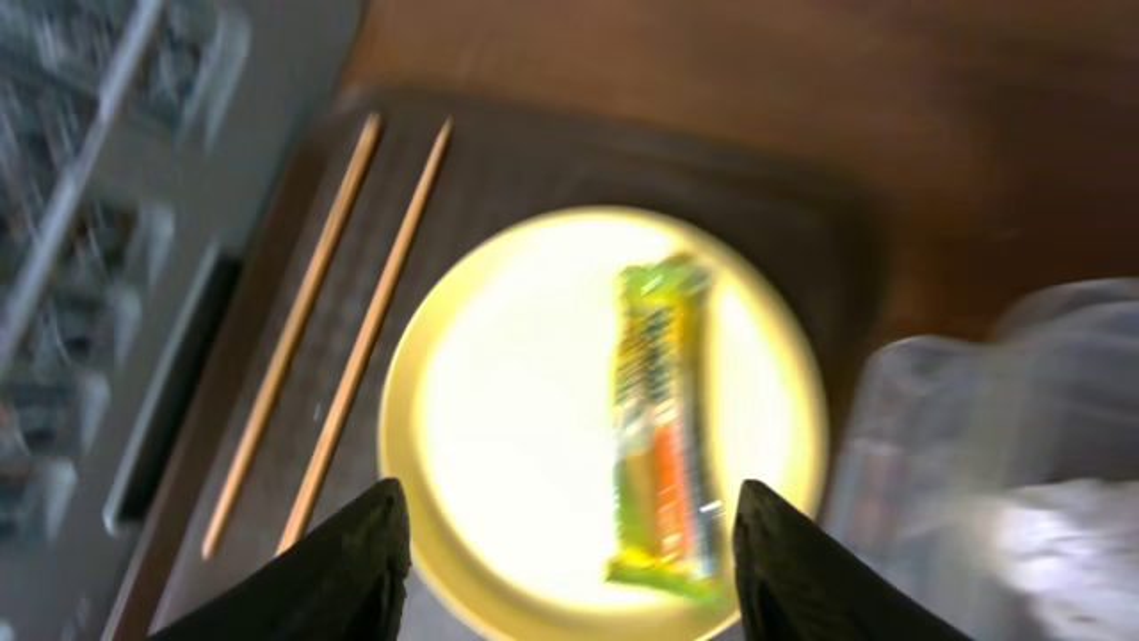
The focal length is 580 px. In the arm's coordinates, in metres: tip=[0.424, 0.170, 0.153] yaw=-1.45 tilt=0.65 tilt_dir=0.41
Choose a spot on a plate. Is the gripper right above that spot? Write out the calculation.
Plate: at (495, 433)
Where the gripper would land: (640, 470)
Gap right in the image ≈ -0.067 m
Gap up in the image ≈ 0.014 m
Image right, in the arm's axes = (cos(yaw), sin(yaw)) = (cos(-1.45), sin(-1.45)) = (0.121, -0.993)
Image up, in the arm's axes = (-sin(yaw), cos(yaw)) = (0.993, 0.121)
Move = gap right · image right + gap up · image up = -0.067 · (0.121, -0.993) + 0.014 · (0.993, 0.121) = (0.006, 0.068) m
Target = tip + move = (0.424, 0.170) + (0.006, 0.068) = (0.430, 0.238) m
Length of the move = √(0.006² + 0.068²) = 0.068 m
Lined up (within 0.02 m)? 0.068 ≥ 0.02, so no
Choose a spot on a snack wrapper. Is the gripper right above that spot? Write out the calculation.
Snack wrapper: at (666, 559)
Where the gripper would land: (640, 470)
Gap right in the image ≈ 0.010 m
Gap up in the image ≈ -0.035 m
Image right, in the arm's axes = (cos(yaw), sin(yaw)) = (cos(-1.45), sin(-1.45)) = (0.121, -0.993)
Image up, in the arm's axes = (-sin(yaw), cos(yaw)) = (0.993, 0.121)
Move = gap right · image right + gap up · image up = 0.010 · (0.121, -0.993) + (-0.035) · (0.993, 0.121) = (-0.034, -0.014) m
Target = tip + move = (0.424, 0.170) + (-0.034, -0.014) = (0.390, 0.156) m
Length of the move = √((-0.034)² + (-0.014)²) = 0.037 m
Lined up (within 0.02 m)? 0.037 ≥ 0.02, so no
